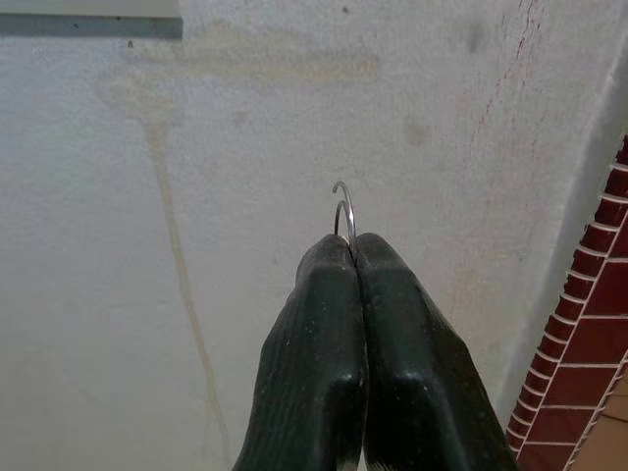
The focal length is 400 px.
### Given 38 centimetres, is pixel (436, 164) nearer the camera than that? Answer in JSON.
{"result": true}

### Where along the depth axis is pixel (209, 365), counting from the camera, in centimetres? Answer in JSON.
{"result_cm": 38.7}

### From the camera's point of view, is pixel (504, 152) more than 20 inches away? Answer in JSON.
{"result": false}

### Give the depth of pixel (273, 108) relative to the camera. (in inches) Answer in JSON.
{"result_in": 10.3}

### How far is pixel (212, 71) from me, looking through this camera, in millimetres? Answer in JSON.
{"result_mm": 252}

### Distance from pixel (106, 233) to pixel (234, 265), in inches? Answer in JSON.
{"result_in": 4.2}

